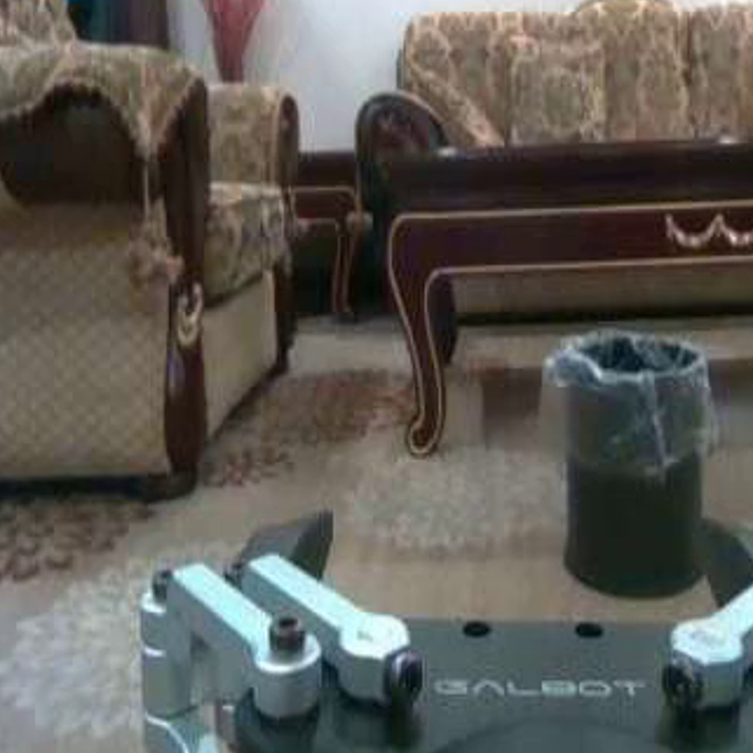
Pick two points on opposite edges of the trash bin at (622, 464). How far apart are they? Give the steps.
Real span ≈ 20.5 cm
Opposite edges: (566, 471), (703, 454)
Span in pixels = √((703 - 566)² + (471 - 454)²) = 138 px
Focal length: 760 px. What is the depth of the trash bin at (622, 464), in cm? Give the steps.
Distance from the camera = focal length × real span / span in pixels = 760 × 20.5 / 138 = 112.9 cm
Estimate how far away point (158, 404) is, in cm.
146.1
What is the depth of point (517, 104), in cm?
316.8
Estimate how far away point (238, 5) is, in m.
3.493
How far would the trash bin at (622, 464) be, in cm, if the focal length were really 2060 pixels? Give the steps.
Distance from the camera = focal length × real span / span in pixels = 2060 × 20.5 / 138 = 306.0 cm
